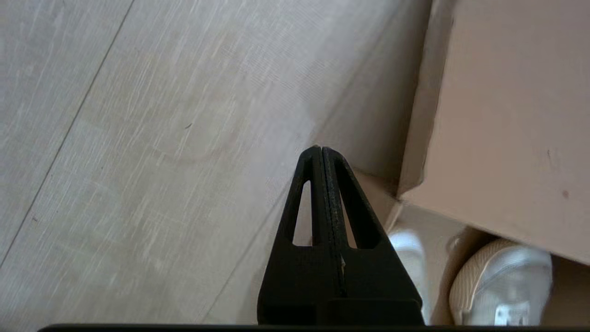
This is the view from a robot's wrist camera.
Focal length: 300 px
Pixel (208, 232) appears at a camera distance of 32.1cm.
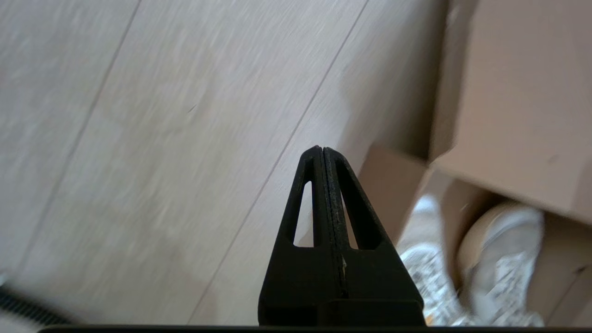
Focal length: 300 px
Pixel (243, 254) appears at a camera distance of 39.7cm.
